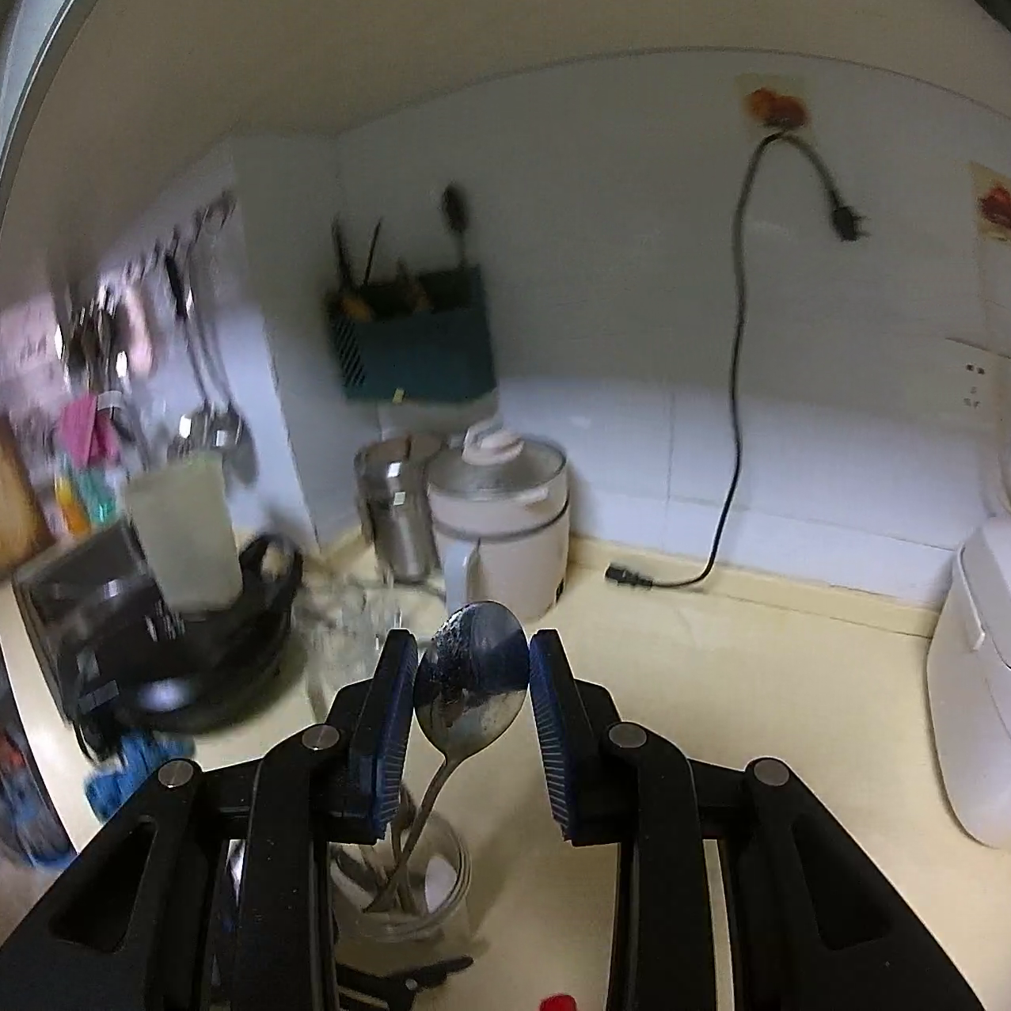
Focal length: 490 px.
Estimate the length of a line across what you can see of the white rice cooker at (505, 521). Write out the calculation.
Real size: about 15.5 cm
Edges: (433, 521), (568, 521)
Size in the image = 568 - 433 = 135 px
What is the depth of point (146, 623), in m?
0.49
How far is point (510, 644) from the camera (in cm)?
12.1
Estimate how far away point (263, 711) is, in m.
0.49
